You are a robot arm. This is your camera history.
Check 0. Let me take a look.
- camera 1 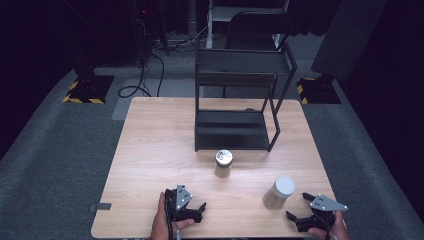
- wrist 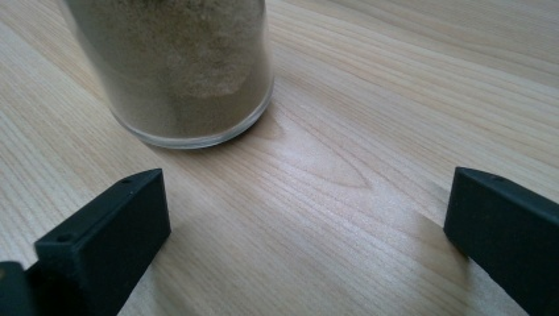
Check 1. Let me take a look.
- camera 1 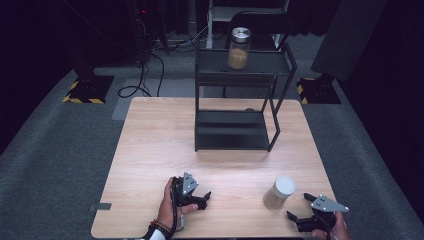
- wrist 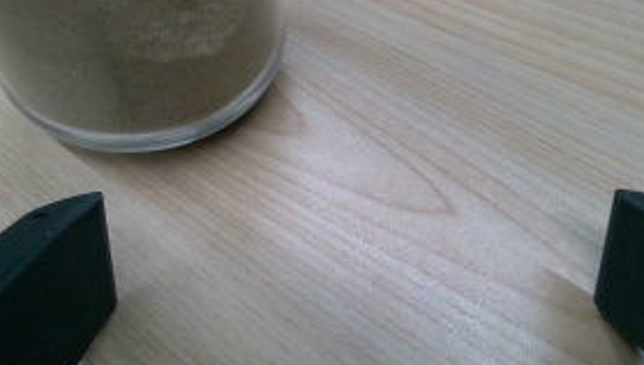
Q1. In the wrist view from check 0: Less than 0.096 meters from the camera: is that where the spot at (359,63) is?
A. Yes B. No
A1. B.

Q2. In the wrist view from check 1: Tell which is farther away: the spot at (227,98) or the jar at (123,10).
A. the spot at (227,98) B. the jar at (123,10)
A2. A.

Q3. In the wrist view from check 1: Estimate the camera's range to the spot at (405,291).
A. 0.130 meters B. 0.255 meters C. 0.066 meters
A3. A.

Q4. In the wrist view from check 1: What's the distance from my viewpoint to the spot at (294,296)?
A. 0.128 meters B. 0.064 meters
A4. A.

